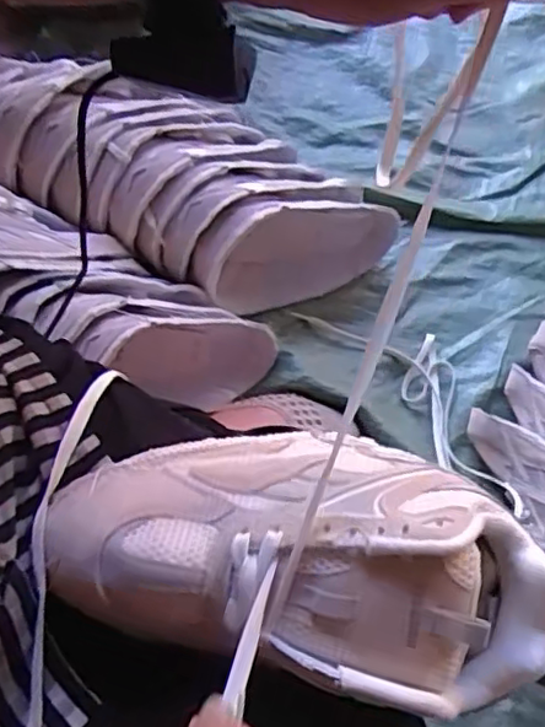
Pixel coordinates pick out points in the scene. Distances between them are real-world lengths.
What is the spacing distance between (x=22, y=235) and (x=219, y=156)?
0.225 m

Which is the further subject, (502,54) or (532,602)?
(502,54)

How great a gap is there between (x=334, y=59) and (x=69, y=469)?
81.4cm

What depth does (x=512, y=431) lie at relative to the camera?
75.1 cm

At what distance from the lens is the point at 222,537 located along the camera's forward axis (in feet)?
1.163

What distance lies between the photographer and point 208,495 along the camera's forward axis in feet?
1.229

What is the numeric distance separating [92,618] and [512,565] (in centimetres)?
22.2

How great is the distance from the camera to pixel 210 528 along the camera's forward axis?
359 millimetres

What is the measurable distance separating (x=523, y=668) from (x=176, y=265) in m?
0.572

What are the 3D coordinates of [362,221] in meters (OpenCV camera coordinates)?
(0.104, -0.164, 0.870)

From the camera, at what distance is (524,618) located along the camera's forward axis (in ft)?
1.166

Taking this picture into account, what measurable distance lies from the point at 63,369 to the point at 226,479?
0.441ft

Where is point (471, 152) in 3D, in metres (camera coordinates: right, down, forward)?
(0.260, -0.274, 0.990)

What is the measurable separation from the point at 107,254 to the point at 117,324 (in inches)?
5.38

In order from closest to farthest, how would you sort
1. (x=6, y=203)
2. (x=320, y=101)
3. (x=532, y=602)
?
(x=532, y=602) < (x=6, y=203) < (x=320, y=101)

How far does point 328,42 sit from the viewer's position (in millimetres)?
1032

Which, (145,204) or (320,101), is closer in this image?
(145,204)

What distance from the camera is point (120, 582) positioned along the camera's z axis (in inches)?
13.62

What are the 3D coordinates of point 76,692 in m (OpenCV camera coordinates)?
(-0.103, 0.173, 0.377)

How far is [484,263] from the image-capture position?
928 mm

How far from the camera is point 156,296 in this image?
0.762 m

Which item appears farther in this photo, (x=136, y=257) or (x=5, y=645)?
(x=136, y=257)

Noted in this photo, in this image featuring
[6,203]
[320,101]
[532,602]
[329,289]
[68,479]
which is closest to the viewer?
[532,602]
